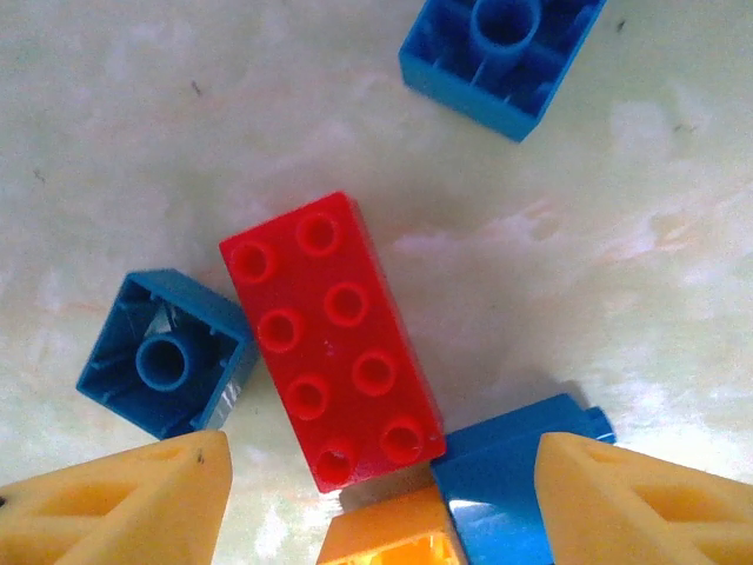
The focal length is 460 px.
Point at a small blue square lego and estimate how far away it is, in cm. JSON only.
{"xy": [173, 356], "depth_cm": 11.7}
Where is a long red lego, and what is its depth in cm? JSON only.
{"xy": [304, 270], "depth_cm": 10.0}
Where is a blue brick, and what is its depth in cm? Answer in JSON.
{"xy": [492, 59], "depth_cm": 9.4}
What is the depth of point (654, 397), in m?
0.116
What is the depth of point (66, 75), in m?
0.126
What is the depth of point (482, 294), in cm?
11.9
